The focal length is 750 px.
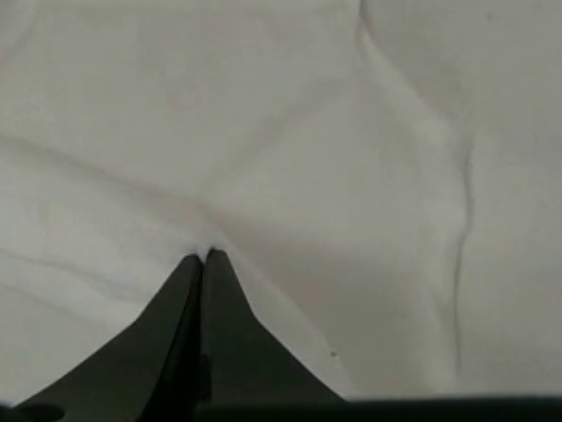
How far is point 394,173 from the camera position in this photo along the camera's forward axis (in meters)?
0.297

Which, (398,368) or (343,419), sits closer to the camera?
(343,419)

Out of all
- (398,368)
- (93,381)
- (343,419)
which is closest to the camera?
(343,419)

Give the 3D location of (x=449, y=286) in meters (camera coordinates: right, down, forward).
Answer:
(0.063, 0.028, 0.288)

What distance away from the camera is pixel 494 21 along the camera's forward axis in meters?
0.273

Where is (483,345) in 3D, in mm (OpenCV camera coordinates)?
(74, 49, 282)

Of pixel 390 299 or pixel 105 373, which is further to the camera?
pixel 390 299

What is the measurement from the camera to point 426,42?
28.7 cm

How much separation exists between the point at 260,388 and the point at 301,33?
251 millimetres

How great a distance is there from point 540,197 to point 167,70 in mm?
181

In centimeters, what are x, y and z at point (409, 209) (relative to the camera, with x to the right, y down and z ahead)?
(5.0, -0.1, 29.4)

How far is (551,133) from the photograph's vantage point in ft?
0.870

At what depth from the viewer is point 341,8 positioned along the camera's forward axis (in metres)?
0.305

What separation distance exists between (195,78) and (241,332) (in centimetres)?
25.8

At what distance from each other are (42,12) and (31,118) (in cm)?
6.0

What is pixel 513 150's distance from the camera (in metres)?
0.272

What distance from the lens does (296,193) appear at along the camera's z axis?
1.053ft

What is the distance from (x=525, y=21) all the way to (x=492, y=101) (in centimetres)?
3.0

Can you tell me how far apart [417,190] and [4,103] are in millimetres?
256

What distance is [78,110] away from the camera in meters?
0.389

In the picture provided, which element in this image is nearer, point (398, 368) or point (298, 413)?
point (298, 413)

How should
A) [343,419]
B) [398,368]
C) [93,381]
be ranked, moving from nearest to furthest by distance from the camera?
1. [343,419]
2. [93,381]
3. [398,368]

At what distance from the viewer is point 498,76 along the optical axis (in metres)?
0.273
